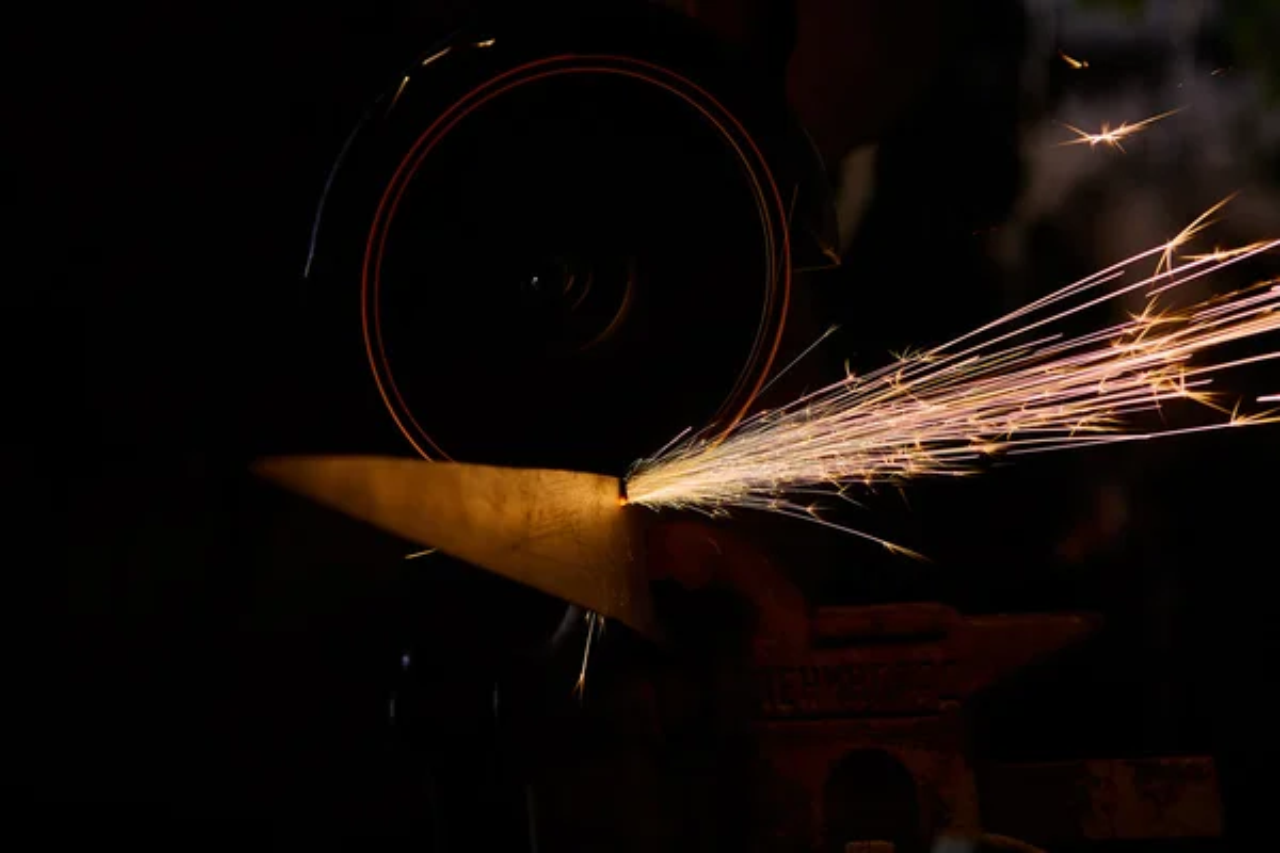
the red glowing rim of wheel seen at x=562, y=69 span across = 12.3 centimeters
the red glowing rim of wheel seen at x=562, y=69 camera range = 44.5 centimeters
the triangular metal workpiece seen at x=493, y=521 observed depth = 39.4 centimeters
